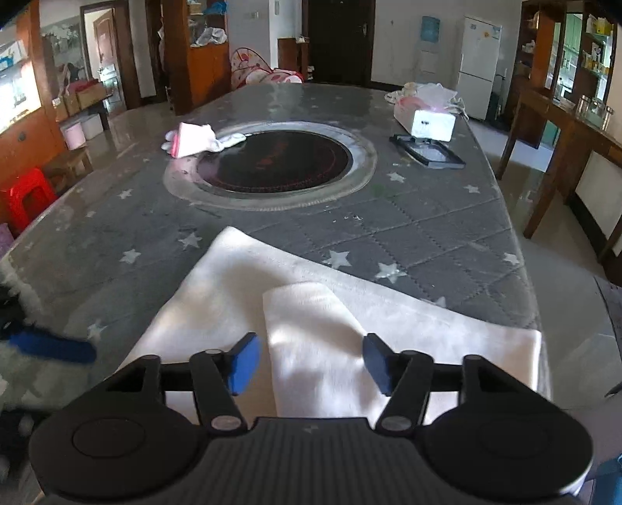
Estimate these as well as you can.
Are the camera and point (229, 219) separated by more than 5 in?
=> Yes.
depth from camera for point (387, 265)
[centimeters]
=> 24.8 cm.
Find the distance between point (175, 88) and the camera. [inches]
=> 103.3 in.
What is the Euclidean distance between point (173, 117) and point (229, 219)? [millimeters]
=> 3489 mm.
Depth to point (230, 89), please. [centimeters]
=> 313.3 cm.
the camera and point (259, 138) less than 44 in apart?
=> Yes.
